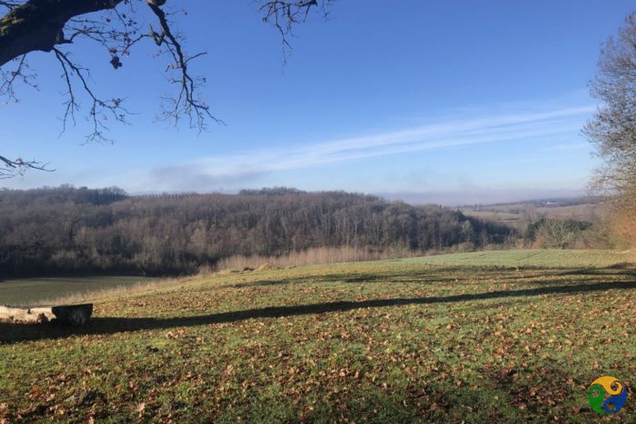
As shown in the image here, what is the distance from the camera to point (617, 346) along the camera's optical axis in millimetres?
7047

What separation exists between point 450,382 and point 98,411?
425cm

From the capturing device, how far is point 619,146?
2156 cm

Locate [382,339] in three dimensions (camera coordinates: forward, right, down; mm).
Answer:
(8125, 1194, 2358)

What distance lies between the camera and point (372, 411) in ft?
15.9

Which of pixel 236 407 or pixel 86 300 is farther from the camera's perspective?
pixel 86 300

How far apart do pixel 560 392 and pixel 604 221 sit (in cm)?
4327

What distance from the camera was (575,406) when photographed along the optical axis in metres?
4.78

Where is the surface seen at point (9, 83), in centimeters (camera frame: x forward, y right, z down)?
(855, -599, -250)

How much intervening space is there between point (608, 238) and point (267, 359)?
48.7m

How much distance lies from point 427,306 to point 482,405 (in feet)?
22.4

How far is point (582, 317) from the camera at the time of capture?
943cm

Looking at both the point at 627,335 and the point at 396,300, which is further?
the point at 396,300

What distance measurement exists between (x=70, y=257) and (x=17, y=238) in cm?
943

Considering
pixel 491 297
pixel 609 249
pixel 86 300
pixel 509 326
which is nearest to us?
pixel 509 326

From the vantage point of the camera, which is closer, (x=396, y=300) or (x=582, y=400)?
(x=582, y=400)

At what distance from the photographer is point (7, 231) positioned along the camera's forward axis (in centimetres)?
7944

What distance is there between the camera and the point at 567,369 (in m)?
6.05

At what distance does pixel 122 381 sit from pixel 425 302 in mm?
8543

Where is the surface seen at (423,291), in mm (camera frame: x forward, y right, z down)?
(14523, 3478, 2632)

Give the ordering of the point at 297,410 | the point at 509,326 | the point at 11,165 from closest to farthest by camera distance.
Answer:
the point at 297,410
the point at 11,165
the point at 509,326

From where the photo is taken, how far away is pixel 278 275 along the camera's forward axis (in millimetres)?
25297

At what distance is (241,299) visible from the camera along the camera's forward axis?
570 inches
